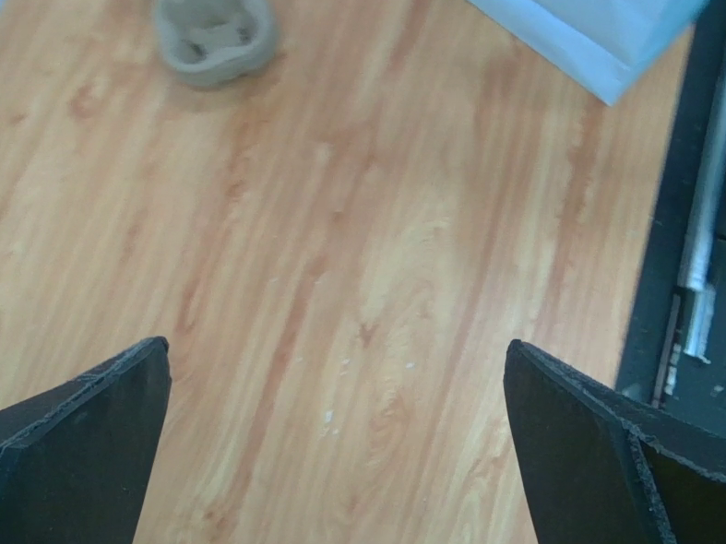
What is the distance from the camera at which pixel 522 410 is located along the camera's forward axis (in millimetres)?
134

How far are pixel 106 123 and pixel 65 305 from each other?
0.621 ft

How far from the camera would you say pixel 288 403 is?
503mm

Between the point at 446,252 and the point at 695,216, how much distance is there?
21.3 cm

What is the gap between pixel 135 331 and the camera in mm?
531

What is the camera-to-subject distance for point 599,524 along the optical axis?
95 mm

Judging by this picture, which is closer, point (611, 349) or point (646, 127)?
point (611, 349)

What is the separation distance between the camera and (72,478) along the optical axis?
3.62 inches

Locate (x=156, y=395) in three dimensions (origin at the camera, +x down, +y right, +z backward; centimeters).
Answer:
(2.8, -4.8, -13.6)

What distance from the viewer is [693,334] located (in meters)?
0.491

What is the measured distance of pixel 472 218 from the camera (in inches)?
21.08

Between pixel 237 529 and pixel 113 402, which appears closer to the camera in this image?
pixel 113 402

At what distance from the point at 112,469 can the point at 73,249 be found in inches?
20.02

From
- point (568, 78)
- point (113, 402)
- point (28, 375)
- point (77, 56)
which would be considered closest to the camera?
point (113, 402)

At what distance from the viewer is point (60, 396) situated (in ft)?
0.330

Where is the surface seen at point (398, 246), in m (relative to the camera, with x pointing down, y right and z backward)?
(-0.022, 0.031, -0.534)

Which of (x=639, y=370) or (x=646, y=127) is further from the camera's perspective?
(x=646, y=127)

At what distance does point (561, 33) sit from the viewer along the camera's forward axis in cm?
53.0

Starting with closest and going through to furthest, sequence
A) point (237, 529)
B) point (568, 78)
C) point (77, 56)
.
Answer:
point (237, 529), point (568, 78), point (77, 56)

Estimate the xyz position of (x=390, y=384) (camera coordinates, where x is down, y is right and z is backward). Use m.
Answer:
(0.094, 0.022, -0.501)

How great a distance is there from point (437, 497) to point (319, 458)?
3.90 inches

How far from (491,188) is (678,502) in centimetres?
48.6

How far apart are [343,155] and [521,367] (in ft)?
1.473
